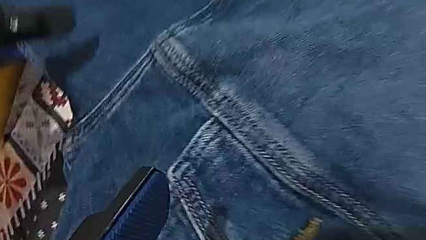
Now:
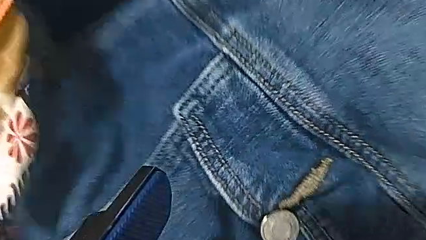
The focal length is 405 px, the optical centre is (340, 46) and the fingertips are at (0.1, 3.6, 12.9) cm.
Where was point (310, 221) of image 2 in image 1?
out of view
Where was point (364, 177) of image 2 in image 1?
[355, 236]
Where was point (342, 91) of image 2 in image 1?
[329, 151]
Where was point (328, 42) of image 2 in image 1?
[315, 102]
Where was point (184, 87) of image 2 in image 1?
[177, 150]
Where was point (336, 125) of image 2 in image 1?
[324, 183]
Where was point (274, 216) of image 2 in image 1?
out of view
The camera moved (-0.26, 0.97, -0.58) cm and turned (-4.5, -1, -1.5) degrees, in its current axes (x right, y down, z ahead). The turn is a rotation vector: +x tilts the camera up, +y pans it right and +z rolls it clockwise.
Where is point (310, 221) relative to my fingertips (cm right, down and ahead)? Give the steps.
Match in image 1: out of view, so can't triangulate
Depth ≈ 14.3 cm
Right of the camera ≈ -1.1 cm
Down from the camera ≈ 6.6 cm
Offset = (right, down, depth) − fingertips = (-1.1, 6.6, 14.3) − (0.1, 3.6, 12.9) = (-1.2, 3.0, 1.4) cm
Between the fingers? no
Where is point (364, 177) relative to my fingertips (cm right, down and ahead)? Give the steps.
Match in image 1: (355, 236)
Lens distortion: too large to triangulate
Depth ≈ 14.7 cm
Right of the camera = (x − centre x) × depth ÷ focal length = (364 − 340) × 14.7 ÷ 405 = 0.9 cm
Down from the camera = (y − centre y) × depth ÷ focal length = (177 − 46) × 14.7 ÷ 405 = 4.8 cm
Offset = (right, down, depth) − fingertips = (0.9, 4.8, 14.7) − (0.1, 3.6, 12.9) = (0.8, 1.2, 1.8) cm
Between the fingers? maybe
